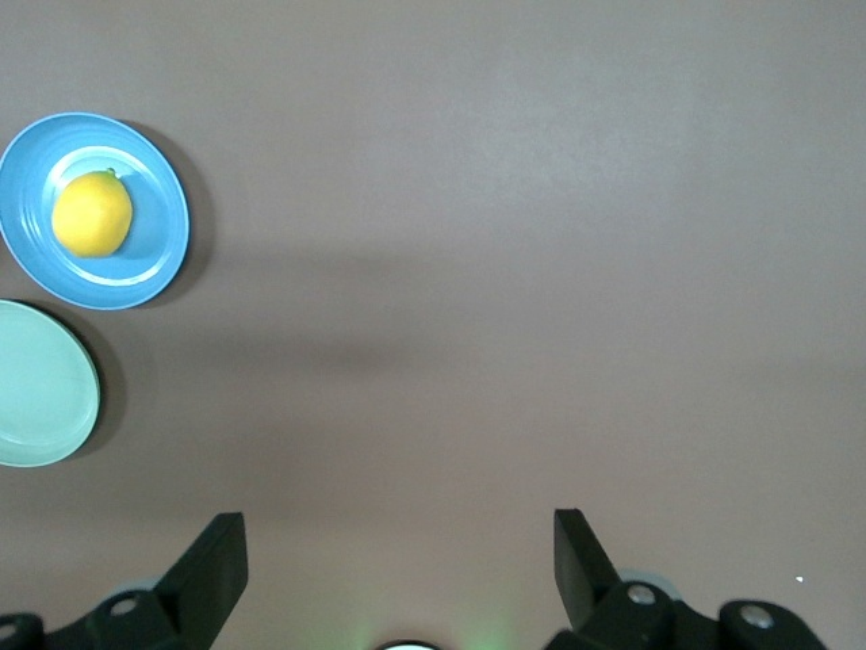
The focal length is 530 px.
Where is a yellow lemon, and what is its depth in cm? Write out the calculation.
Position in the image: (92, 214)
Opposite edges: (92, 172), (92, 257)
Apparent size = 257 - 172 = 85 px
Actual size: about 8.3 cm
Distance = focal length * actual size / apparent size = 530 * 8.3 / 85 = 51.8 cm
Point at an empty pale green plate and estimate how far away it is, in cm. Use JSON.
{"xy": [41, 386], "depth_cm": 60.0}
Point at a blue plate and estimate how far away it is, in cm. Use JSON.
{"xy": [153, 271], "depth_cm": 56.2}
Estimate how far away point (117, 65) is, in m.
0.53
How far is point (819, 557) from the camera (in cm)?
63.3
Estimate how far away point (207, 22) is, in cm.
51.3
